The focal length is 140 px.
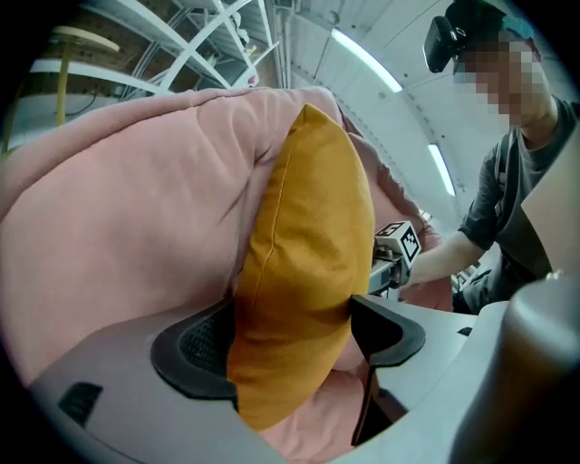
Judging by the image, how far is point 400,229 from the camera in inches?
8.37

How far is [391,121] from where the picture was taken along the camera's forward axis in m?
2.116

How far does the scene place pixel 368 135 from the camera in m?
3.115

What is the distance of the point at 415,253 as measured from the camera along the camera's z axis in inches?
8.15

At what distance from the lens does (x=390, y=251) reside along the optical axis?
0.211 meters

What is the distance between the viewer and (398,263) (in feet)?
0.652

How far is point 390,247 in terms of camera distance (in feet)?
0.711

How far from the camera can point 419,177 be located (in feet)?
9.284
